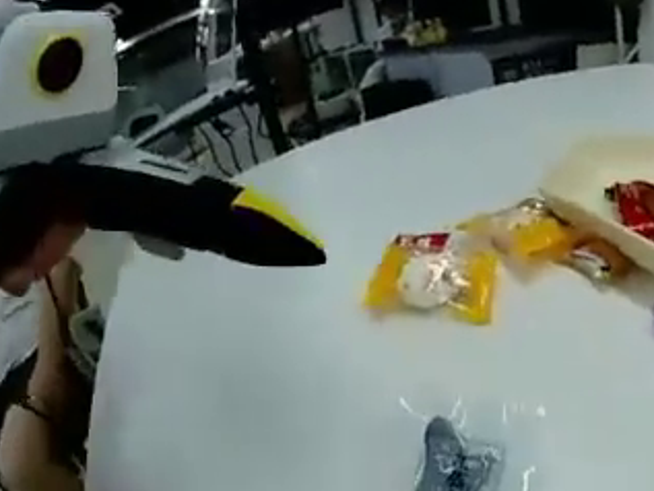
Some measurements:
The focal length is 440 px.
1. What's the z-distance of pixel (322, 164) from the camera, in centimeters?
Pixel (322, 164) sits about 58.6 cm away.
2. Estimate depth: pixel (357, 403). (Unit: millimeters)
I'd say 200 mm.
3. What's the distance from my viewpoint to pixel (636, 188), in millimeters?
Roughly 234 mm from the viewpoint.
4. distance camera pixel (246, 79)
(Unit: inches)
That's 33.3 in.
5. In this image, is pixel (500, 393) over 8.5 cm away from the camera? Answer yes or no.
yes
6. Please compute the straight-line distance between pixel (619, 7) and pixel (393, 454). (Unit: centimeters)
Somewhere around 277.3 cm.
